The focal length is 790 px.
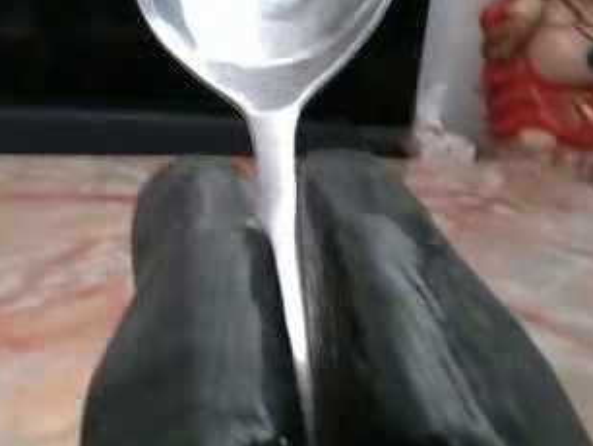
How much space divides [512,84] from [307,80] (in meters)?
1.461

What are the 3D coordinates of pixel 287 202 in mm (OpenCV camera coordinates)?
(-2, -3, 107)

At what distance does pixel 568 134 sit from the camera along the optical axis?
150.0 cm

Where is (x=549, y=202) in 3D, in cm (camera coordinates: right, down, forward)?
(24.6, -2.1, 81.5)

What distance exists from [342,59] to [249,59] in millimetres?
14

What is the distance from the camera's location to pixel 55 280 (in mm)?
525

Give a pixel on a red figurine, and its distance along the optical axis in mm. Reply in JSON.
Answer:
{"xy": [566, 39], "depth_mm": 1469}

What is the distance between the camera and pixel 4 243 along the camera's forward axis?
0.580m

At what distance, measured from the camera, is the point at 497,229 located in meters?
0.720

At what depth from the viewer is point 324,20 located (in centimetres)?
11.7

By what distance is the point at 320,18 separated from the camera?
11.7cm

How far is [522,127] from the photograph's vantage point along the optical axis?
59.46 inches

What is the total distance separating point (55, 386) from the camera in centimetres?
40.1

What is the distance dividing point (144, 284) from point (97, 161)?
77.6 cm
